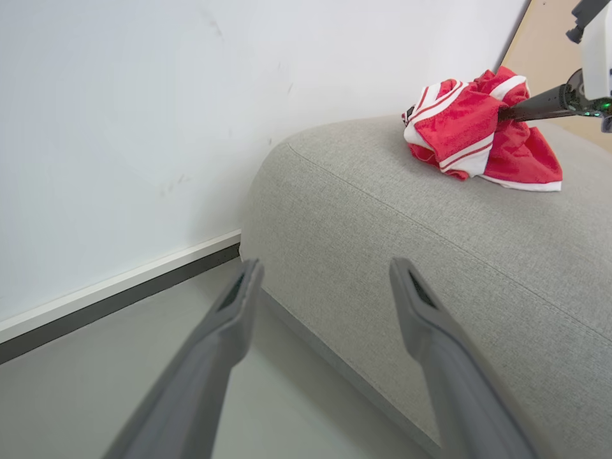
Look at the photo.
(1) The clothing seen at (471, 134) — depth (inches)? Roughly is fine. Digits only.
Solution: 14
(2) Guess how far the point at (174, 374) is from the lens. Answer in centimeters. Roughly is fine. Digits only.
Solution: 6
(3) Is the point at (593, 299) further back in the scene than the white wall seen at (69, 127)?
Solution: no
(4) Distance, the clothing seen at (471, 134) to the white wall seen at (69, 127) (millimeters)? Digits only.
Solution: 463
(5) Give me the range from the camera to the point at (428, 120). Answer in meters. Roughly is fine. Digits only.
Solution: 0.37
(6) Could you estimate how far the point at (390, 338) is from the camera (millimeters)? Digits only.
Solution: 355
